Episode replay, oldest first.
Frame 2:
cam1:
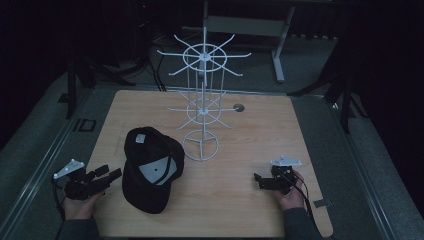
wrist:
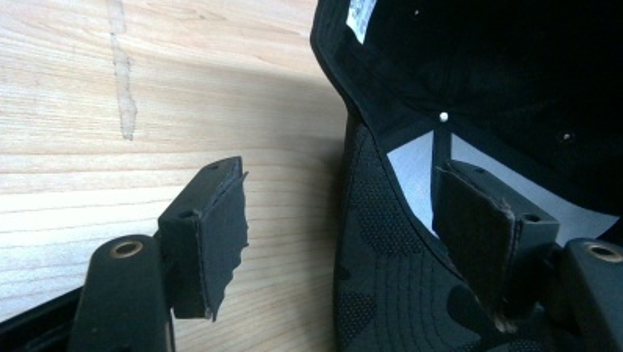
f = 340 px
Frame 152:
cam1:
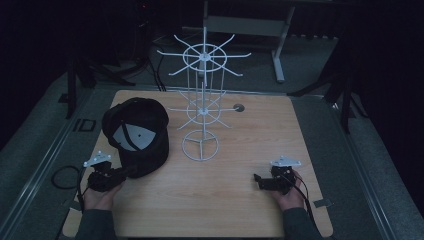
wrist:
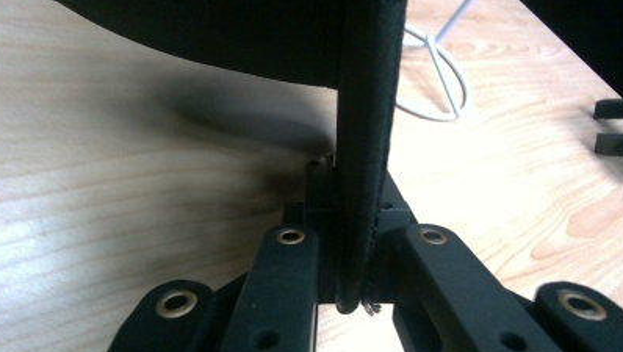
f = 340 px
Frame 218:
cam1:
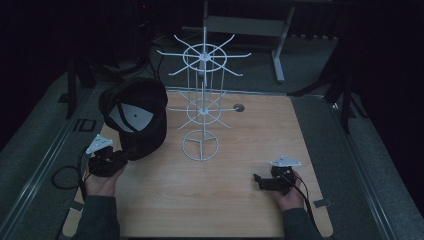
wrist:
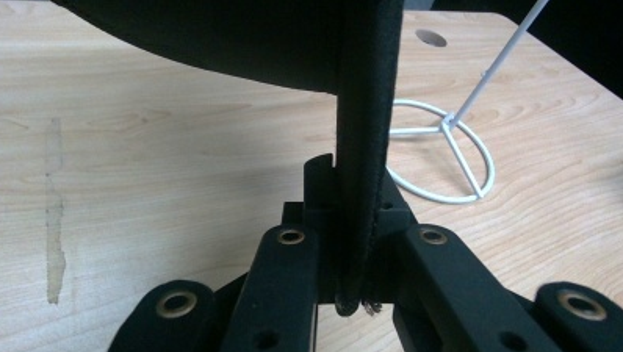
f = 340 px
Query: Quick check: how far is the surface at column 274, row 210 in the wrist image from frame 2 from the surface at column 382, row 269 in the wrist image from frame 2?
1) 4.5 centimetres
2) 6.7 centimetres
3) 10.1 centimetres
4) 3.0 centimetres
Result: 2
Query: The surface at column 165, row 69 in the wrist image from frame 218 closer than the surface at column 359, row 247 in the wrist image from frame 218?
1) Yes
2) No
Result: 2
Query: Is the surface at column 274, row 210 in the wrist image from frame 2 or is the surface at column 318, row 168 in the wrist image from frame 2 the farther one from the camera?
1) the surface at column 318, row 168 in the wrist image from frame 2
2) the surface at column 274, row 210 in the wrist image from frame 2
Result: 1
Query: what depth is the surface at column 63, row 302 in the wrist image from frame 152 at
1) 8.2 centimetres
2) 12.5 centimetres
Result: 2
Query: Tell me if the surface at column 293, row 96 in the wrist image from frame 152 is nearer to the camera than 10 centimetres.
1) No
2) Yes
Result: 1
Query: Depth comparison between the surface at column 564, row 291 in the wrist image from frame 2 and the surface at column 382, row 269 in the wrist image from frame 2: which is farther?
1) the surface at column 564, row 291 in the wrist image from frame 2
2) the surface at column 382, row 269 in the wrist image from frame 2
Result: 2
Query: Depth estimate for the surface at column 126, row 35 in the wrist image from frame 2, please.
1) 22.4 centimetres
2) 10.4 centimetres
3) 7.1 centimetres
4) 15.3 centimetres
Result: 1
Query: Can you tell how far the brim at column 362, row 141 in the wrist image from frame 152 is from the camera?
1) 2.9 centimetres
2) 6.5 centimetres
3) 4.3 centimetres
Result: 2
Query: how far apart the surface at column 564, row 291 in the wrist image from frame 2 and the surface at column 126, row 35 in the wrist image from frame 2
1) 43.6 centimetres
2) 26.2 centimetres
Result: 2
